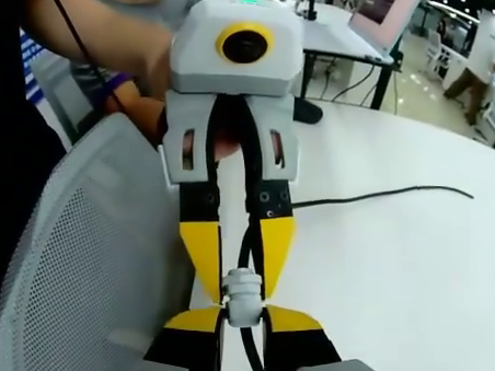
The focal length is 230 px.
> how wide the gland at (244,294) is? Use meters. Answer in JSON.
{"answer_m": 0.020}
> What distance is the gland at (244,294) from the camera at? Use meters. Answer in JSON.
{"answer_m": 0.113}
